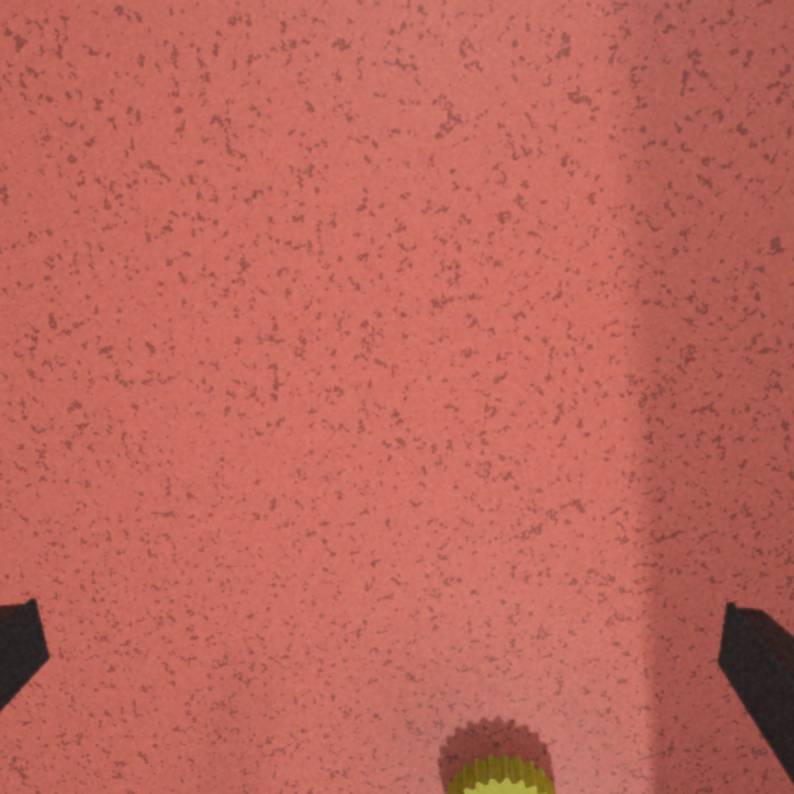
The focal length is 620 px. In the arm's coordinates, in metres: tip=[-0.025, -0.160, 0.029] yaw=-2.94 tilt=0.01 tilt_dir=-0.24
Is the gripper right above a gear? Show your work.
Gear: pixel (501, 793)
Where the gripper would land: (416, 414)
Offset right in the picture ≈ 0.028 m
Offset up in the picture ≈ -0.137 m
Picture right, in the arm's axes = (cos(yaw), sin(yaw)) = (cos(-2.94), sin(-2.94)) = (-0.980, -0.200)
Picture up, in the arm's axes = (-sin(yaw), cos(yaw)) = (0.200, -0.980)
Move = offset right * picture right + offset up * picture up = 0.028 * (-0.980, -0.200) + (-0.137) * (0.200, -0.980) = (-0.055, 0.129) m
Target = tip + move = (-0.025, -0.160) + (-0.055, 0.129) = (-0.080, -0.031) m
Length of the move = sqrt((-0.055)^2 + 0.129^2) = 0.140 m
Lined up (within 0.02 m)? 0.140 >= 0.02, so no
